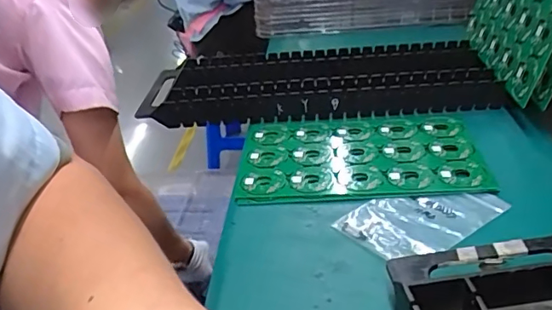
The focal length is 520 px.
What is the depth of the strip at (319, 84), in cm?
63.3
